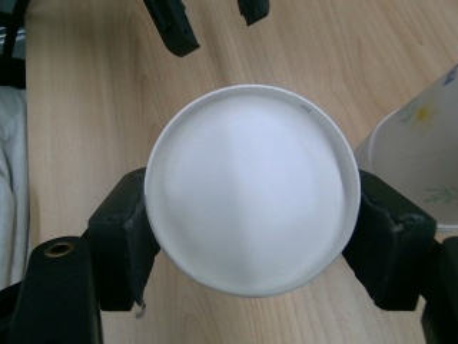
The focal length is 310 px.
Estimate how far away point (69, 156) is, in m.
0.29
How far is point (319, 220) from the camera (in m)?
0.08
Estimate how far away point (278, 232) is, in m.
0.08
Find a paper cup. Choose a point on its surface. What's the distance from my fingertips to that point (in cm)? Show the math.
Where the fingertips would meet: at (245, 195), depth ≈ 11.2 cm
Paper cup: at (252, 189), depth ≈ 8.1 cm
Ahead = object depth - fingertip depth = 8.1 - 11.2 = -3.1 cm
Right of the fingertips ≈ -0.1 cm
Down from the fingertips ≈ -0.4 cm
Straight-line distance = √(ahead² + right² + down²) = √((-3.1)² + (-0.1)² + (-0.4)²) = 3.1 cm
